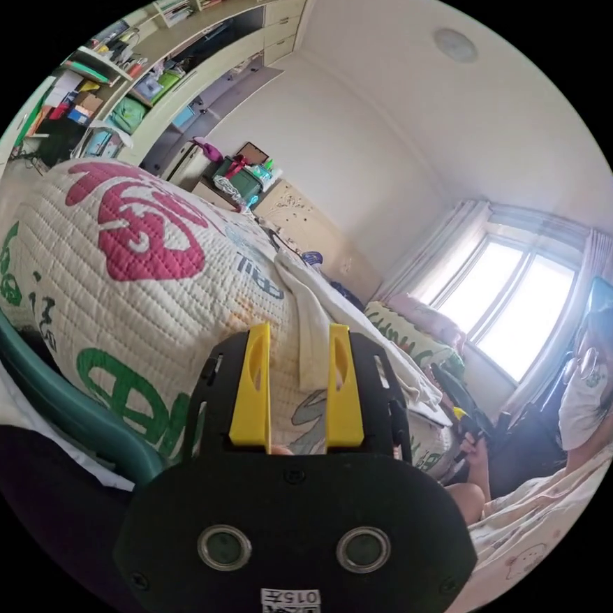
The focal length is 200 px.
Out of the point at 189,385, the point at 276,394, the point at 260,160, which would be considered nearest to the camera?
the point at 189,385

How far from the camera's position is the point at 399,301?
2375 mm

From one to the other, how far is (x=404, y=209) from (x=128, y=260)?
404.2 centimetres

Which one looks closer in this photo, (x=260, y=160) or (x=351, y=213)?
(x=260, y=160)

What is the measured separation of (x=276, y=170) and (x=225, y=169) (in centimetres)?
80.9

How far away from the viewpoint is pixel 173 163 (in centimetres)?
185.3

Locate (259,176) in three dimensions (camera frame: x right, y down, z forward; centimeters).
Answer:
(-63.7, -180.9, 235.1)

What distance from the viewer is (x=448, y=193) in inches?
119.43

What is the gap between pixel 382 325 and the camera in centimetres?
202.8

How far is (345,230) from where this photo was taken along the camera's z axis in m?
3.27

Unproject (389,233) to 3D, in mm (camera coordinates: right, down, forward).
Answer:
(1552, -1373, 3364)

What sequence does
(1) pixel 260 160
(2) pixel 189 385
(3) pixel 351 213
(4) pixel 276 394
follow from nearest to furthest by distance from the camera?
(2) pixel 189 385, (4) pixel 276 394, (1) pixel 260 160, (3) pixel 351 213

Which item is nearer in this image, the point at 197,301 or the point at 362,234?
the point at 197,301

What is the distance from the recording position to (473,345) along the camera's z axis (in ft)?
5.98

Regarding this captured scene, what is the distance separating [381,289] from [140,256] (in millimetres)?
3772

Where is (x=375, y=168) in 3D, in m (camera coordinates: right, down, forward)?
(1.201, -2.419, 2.853)

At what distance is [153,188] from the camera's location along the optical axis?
227mm

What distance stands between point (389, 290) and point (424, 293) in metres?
0.66

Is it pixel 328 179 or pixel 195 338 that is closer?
pixel 195 338

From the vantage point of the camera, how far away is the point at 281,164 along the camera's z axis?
8.690ft

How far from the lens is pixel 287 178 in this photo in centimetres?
276.1

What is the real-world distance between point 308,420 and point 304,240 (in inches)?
123.48

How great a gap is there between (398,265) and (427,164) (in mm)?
2212
